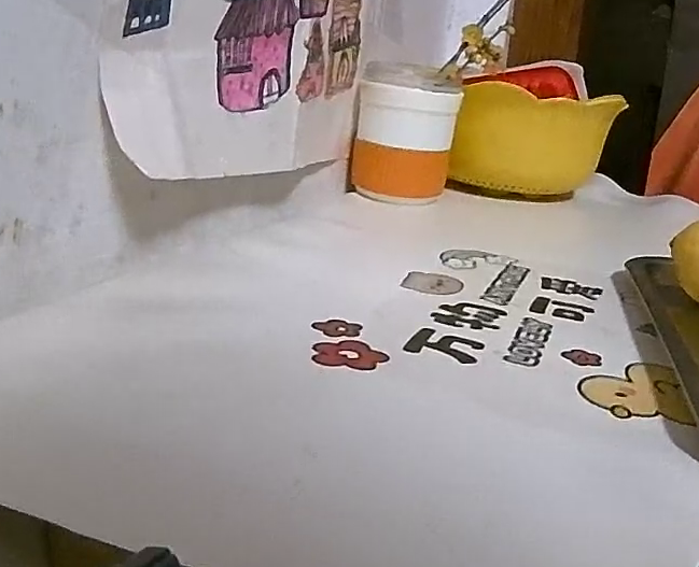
[INFO] farther of the point at 259,243 and the point at 489,501: the point at 259,243
[INFO] camera-to-point at 278,249 distance: 47.5 centimeters
[INFO] extra camera distance the point at 254,253 compared to the point at 173,155: 6.2 centimeters
[INFO] the point at 210,110 depth value: 43.8 centimeters
[INFO] the point at 441,28 z distance from camera: 84.3 centimeters
[INFO] d(the point at 489,501, the point at 441,28): 71.1 centimeters
[INFO] the point at 173,155 / the point at 254,253 distance: 8.6 centimeters
